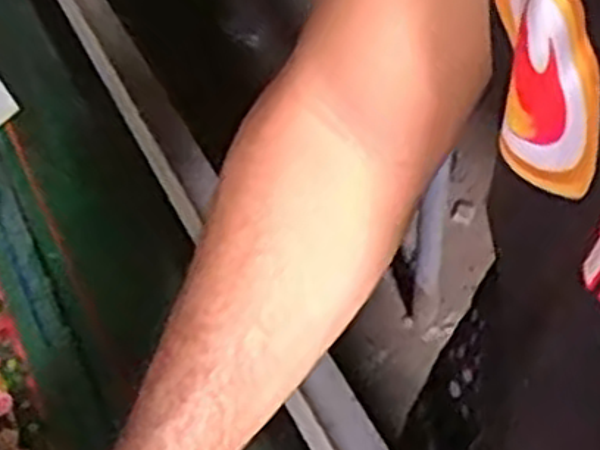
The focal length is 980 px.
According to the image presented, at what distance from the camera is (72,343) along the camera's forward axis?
648 millimetres

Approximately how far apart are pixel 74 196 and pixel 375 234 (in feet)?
1.053

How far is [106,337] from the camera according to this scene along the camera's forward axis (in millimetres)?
655

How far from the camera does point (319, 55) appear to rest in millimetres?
401

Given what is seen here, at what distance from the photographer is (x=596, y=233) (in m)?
0.287

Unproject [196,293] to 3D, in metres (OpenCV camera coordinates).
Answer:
(-0.048, 0.031, 0.465)

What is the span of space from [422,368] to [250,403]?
0.750 ft

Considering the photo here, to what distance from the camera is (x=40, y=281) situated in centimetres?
67.9

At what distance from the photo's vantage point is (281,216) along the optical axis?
0.439 meters

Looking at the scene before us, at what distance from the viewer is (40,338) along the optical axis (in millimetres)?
649

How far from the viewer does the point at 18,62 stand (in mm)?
857

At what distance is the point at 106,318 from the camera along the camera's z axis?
2.169 feet

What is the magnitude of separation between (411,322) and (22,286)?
26.3 centimetres

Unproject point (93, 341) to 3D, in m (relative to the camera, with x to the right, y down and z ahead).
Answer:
(-0.133, 0.075, 0.651)

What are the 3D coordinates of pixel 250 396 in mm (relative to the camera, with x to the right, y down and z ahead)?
(-23, 81, 477)
